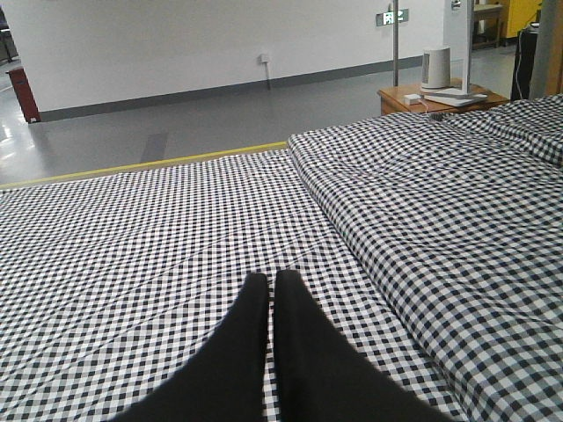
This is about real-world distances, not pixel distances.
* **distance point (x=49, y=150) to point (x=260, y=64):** 222.0 centimeters
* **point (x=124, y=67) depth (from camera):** 439.5 centimeters
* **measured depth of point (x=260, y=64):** 460.2 centimeters
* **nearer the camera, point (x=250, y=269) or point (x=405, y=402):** Point (x=405, y=402)
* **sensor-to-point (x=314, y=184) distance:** 116.1 centimeters
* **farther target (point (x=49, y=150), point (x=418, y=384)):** Point (x=49, y=150)
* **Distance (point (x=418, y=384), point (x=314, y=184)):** 62.6 centimeters
